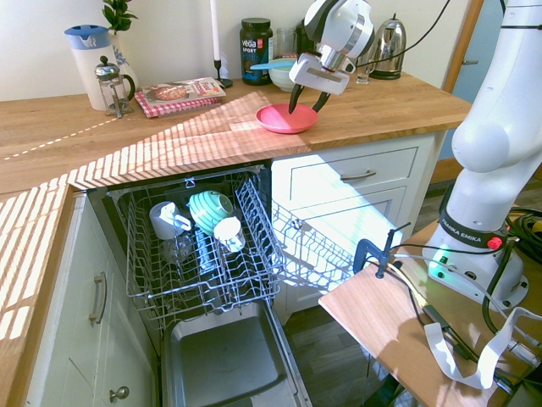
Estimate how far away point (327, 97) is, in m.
1.05
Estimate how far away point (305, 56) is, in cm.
92.2
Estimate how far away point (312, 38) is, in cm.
83.1
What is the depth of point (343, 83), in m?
1.03
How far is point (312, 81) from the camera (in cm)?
97.4
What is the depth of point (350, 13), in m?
0.80
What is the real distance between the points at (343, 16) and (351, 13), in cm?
2.7
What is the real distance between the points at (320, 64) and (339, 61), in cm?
5.2
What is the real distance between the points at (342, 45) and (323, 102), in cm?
23.8
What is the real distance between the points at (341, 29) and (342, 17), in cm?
2.5
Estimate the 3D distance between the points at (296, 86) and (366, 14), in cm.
25.8
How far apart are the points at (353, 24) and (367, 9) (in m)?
0.10
